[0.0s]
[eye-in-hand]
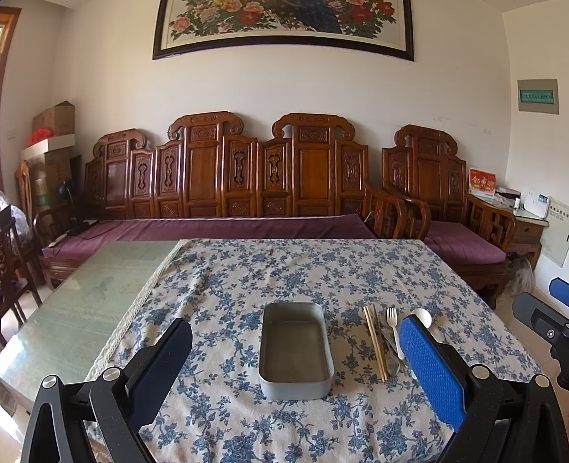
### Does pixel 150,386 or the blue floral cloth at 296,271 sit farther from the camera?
the blue floral cloth at 296,271

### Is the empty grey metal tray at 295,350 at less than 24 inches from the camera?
yes

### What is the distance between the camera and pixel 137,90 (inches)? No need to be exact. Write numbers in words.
fifty-seven inches

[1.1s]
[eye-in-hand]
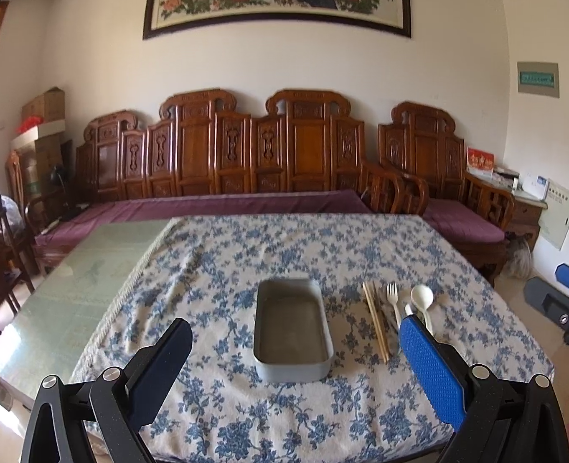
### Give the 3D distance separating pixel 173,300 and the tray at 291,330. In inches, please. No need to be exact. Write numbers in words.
eleven inches

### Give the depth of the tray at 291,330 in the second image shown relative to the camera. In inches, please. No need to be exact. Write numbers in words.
eighteen inches

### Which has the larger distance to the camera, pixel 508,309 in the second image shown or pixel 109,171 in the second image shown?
pixel 109,171 in the second image shown

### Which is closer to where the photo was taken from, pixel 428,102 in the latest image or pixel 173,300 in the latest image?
pixel 173,300 in the latest image

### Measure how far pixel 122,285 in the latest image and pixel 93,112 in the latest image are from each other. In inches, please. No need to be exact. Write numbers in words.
sixty-seven inches

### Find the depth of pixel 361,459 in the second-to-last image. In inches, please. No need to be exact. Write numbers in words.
ten inches

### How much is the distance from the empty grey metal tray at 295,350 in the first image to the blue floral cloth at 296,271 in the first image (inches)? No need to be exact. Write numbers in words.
twelve inches

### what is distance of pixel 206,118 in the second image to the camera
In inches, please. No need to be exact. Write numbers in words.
fifty-seven inches

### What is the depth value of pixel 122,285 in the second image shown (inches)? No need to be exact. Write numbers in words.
twenty-two inches

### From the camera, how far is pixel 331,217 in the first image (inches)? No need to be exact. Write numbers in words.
sixty-two inches

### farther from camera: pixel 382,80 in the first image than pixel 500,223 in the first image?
yes

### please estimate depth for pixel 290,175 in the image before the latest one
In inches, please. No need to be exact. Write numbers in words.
sixty-two inches

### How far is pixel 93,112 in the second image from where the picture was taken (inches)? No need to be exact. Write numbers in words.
fifty-five inches

